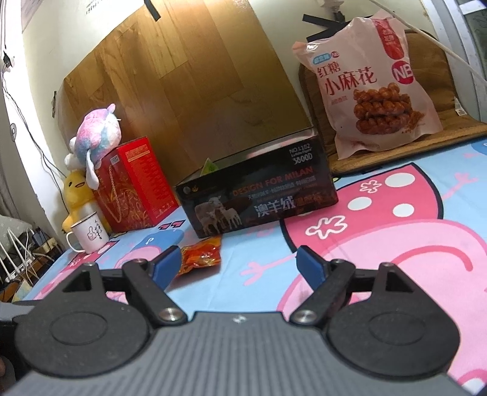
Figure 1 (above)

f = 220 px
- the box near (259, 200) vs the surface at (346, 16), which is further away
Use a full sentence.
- Of the box near (259, 200) and the surface at (346, 16), the one sitting further away is the surface at (346, 16).
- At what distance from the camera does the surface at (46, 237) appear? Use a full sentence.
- Looking through the camera, the surface at (46, 237) is about 65.4cm away.
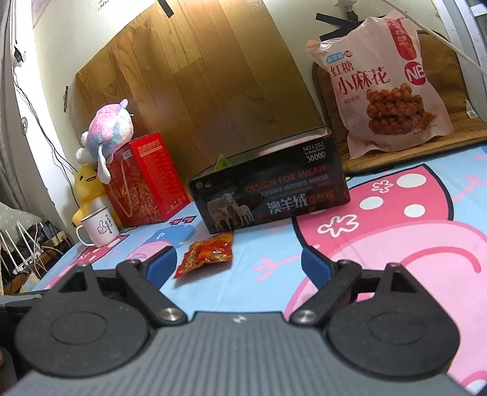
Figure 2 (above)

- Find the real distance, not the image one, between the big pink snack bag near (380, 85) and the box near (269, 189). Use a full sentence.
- The vector from the big pink snack bag near (380, 85) to the box near (269, 189) has a length of 26.0cm.
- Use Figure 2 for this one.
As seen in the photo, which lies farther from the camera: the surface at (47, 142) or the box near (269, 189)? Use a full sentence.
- Between the surface at (47, 142) and the box near (269, 189), the one lying at greater depth is the surface at (47, 142).
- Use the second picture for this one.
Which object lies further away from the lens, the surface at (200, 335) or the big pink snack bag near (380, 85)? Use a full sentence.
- Ranking the surface at (200, 335) and the big pink snack bag near (380, 85) by depth, the farther comes out as the big pink snack bag near (380, 85).
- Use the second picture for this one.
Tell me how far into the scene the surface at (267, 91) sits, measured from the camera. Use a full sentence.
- In camera coordinates, the surface at (267, 91) has a depth of 42.8cm.
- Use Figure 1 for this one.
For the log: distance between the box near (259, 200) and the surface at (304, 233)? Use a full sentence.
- Going straight from the box near (259, 200) to the surface at (304, 233) covers 7.4cm.
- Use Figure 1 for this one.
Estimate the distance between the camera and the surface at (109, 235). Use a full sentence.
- The distance between the lens and the surface at (109, 235) is 57.4cm.
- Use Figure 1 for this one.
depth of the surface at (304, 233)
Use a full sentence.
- In camera coordinates, the surface at (304, 233) has a depth of 22.5cm.
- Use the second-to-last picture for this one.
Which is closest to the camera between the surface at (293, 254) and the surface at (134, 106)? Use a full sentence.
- The nearer to the camera, of the surface at (293, 254) and the surface at (134, 106), is the surface at (293, 254).
